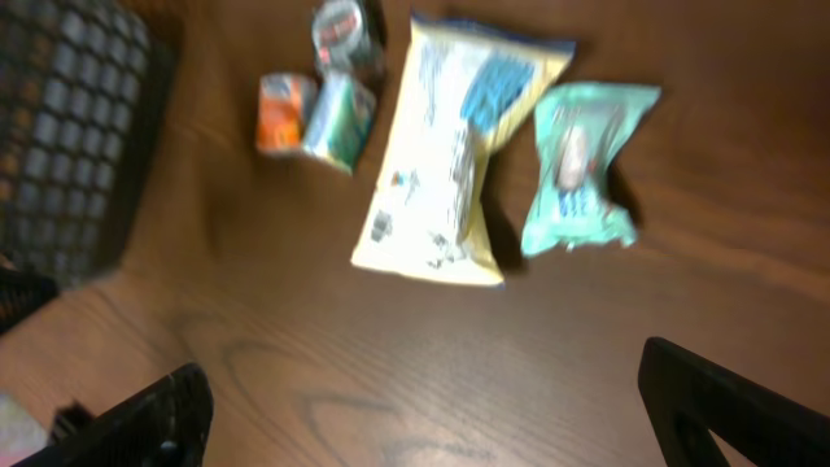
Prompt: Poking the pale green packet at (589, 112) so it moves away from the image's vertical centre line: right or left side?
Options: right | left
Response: left

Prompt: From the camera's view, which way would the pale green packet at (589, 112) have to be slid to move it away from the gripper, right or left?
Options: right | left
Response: right

